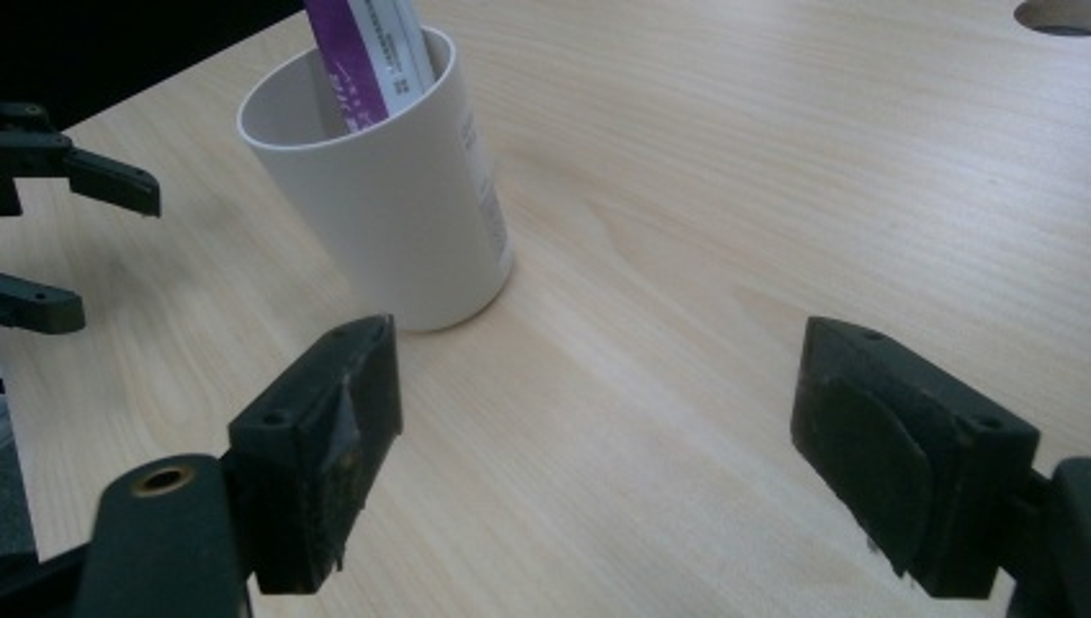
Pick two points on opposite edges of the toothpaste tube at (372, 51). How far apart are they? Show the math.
Physical span ≈ 3.4 cm
Edges: (327, 67), (420, 36)
Span in the image = √((420 - 327)² + (67 - 36)²) = 98 px
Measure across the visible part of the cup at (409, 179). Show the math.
Physical span ≈ 6.7 cm
Edges: (299, 211), (484, 158)
Span in the image = √((484 - 299)² + (211 - 158)²) = 192 px
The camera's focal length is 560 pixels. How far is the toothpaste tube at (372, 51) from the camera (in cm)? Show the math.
Depth = focal length × physical span / span in the image = 560 × 3.4 / 98 = 19.4 cm
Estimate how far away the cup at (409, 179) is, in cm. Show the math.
Depth = focal length × physical span / span in the image = 560 × 6.7 / 192 = 19.5 cm
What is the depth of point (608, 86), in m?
0.339
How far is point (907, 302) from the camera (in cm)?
20.6
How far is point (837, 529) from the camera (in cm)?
16.2
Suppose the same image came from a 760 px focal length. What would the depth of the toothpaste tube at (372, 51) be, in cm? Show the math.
Depth = focal length × physical span / span in the image = 760 × 3.4 / 98 = 26.4 cm
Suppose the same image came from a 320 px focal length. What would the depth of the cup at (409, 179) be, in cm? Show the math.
Depth = focal length × physical span / span in the image = 320 × 6.7 / 192 = 11.2 cm
